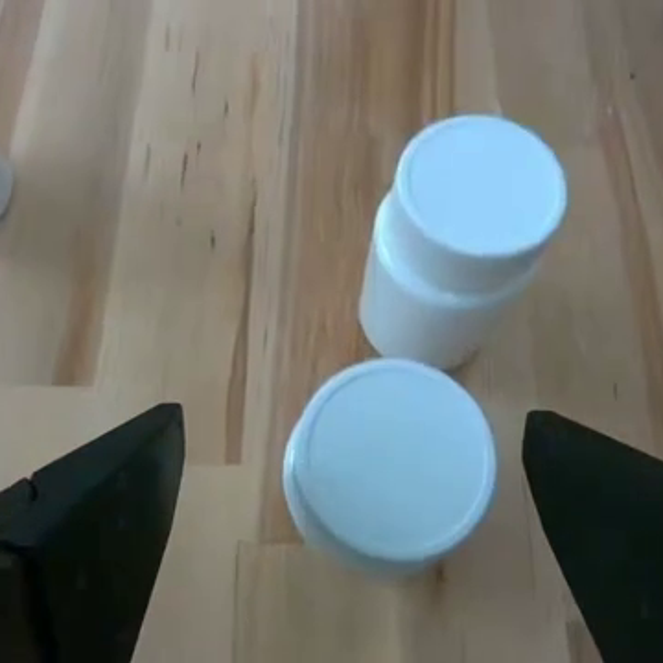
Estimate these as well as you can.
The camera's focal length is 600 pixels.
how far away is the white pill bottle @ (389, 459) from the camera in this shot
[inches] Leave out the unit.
4.1

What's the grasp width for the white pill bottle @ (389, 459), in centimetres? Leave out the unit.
3.5

